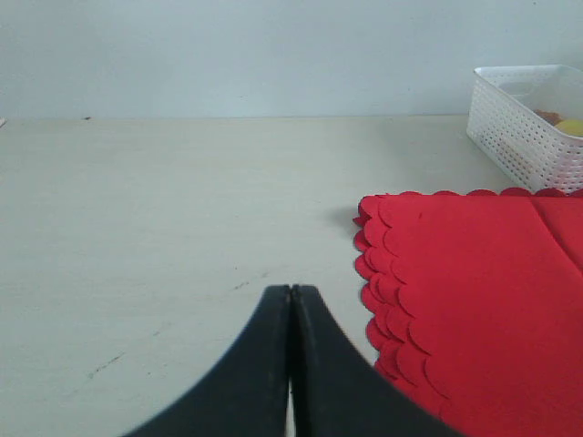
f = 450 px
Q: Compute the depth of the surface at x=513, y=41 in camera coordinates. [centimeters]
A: 64.5 centimetres
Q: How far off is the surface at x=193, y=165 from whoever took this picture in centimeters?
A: 56.5 centimetres
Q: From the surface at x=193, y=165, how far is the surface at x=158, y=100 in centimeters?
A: 15.6 centimetres
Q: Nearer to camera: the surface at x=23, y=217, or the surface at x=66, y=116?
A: the surface at x=23, y=217
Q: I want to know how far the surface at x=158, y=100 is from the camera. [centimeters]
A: 66.0 centimetres
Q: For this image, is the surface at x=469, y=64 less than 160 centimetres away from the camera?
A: yep
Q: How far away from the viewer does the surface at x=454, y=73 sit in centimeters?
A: 66.7 centimetres
